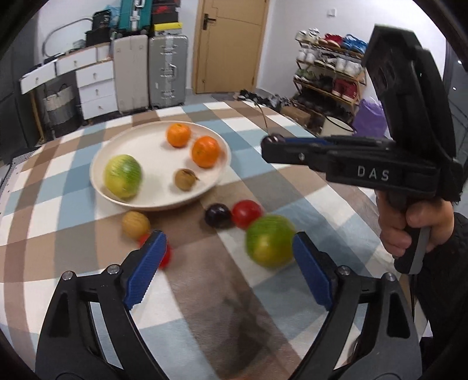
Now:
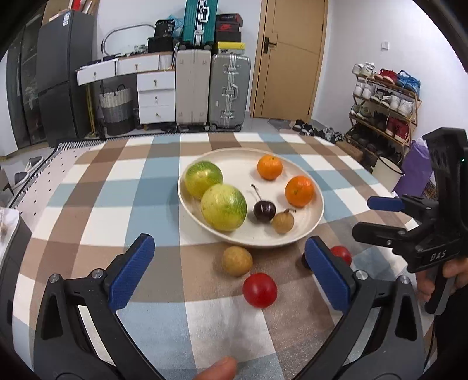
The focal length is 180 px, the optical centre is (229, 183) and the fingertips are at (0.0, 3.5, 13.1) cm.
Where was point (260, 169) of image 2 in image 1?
[169, 138]
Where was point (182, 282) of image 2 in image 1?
[96, 253]
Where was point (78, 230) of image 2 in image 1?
[25, 228]
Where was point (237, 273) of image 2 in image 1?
[135, 236]
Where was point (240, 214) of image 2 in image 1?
[126, 178]
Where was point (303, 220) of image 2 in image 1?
[209, 178]
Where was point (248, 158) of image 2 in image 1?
[160, 130]
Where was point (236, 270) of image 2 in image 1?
[132, 233]
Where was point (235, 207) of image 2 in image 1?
[120, 172]
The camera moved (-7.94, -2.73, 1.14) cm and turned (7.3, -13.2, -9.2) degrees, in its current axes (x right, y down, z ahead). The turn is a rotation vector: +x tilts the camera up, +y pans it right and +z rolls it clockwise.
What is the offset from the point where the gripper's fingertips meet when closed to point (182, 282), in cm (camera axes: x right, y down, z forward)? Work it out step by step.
Match in image 1: (96, 253)
Lens distortion: too large to triangulate
Depth ≈ 17.1 cm
Right of the camera ≈ -5.0 cm
Down from the camera ≈ 10.8 cm
Offset = (right, down, depth) − fingertips = (-5.0, 10.8, 17.1) − (0.0, 3.5, 13.1) = (-5.0, 7.3, 4.0) cm
Between the fingers? no
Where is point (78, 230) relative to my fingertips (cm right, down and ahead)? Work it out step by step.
Match in image 1: (25, 228)
Lens distortion: too large to triangulate
Depth ≈ 19.1 cm
Right of the camera ≈ -22.3 cm
Down from the camera ≈ 7.0 cm
Offset = (right, down, depth) − fingertips = (-22.3, 7.0, 19.1) − (0.0, 3.5, 13.1) = (-22.3, 3.5, 6.0) cm
Between the fingers? no
